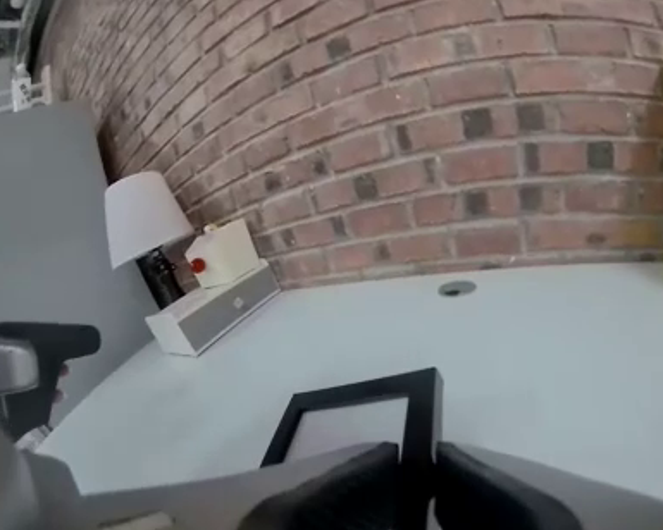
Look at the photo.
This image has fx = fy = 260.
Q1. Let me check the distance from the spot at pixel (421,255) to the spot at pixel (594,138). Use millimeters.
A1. 332 millimeters

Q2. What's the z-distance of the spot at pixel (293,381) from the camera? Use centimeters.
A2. 28.0 centimeters

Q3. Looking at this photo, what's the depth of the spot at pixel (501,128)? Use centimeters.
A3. 30.6 centimeters

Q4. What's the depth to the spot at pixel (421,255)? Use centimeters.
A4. 43.5 centimeters

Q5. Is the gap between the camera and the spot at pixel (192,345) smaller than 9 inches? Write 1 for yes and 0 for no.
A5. 0

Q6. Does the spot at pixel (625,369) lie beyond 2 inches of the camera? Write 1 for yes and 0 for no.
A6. 1

